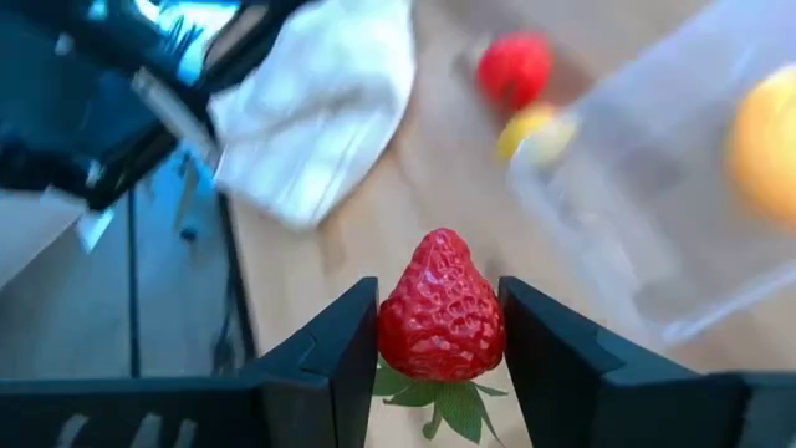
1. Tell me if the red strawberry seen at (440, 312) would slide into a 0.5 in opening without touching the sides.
nope
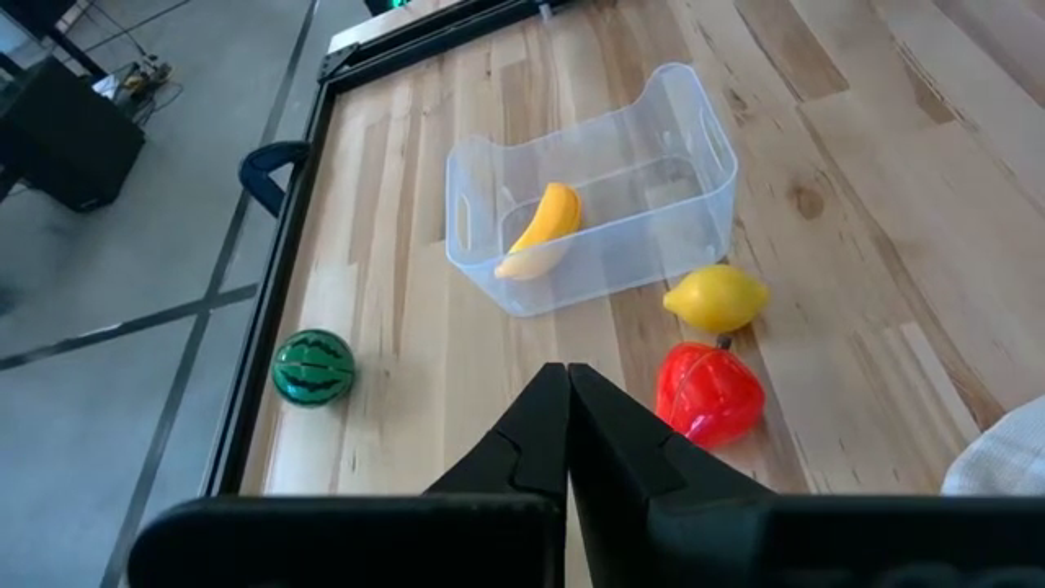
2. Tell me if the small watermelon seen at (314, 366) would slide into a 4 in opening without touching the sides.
yep
